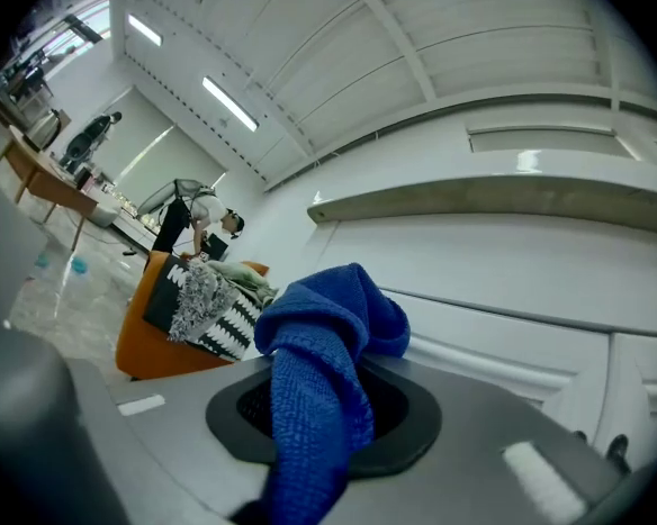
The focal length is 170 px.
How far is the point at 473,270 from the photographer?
109 millimetres

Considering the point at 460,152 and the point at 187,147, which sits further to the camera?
the point at 187,147

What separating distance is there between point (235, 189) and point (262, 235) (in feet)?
6.971

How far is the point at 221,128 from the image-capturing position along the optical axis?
8.635 ft

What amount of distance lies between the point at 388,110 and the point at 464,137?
1.104 m

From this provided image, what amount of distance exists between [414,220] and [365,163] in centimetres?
168.2

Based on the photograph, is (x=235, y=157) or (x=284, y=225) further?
(x=235, y=157)

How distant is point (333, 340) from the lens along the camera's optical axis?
0.233ft

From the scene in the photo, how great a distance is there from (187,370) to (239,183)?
13.062 ft

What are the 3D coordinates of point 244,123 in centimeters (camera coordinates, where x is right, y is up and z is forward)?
(-129.7, 217.4, 204.7)

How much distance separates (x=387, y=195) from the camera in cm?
17.2

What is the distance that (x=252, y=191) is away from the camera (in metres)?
3.588

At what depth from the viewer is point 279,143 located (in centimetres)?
259.9

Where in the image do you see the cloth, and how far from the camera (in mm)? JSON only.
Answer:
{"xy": [318, 365], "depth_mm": 61}

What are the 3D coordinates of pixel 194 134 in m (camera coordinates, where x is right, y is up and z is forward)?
(-2.834, 2.722, 2.515)

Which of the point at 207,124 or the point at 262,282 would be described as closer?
the point at 262,282

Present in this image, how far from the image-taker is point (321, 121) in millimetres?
2023

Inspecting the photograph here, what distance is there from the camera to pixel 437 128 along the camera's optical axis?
1.162 metres
